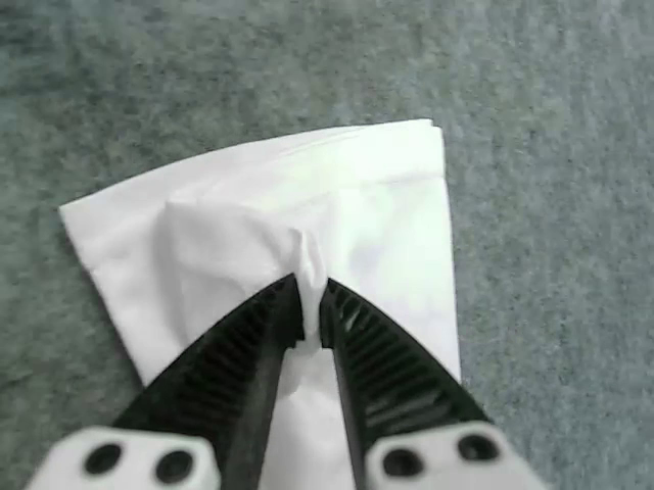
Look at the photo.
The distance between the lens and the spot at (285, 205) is 6.2 in.
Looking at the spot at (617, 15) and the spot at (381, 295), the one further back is the spot at (617, 15).
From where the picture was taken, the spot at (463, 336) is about 7.3 in away.
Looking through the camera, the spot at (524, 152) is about 8.0 in away.
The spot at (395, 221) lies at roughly 6.9 in from the camera.
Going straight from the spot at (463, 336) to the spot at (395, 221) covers 2.1 in.
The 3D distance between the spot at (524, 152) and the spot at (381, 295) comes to 3.7 in.
